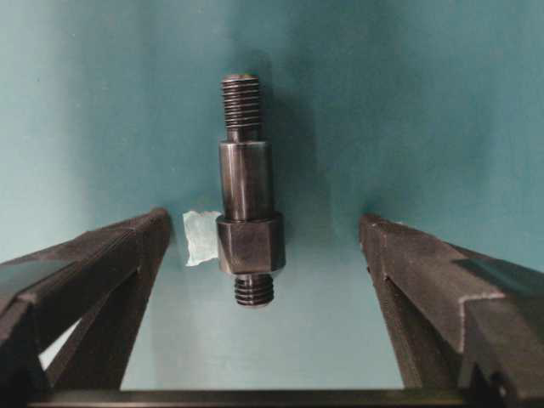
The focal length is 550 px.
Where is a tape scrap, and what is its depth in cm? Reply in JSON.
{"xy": [201, 237], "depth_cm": 16.6}
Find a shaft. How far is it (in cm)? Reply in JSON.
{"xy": [246, 213], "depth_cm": 16.1}
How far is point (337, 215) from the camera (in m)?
0.17
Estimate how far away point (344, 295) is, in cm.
17.4
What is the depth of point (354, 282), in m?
0.17
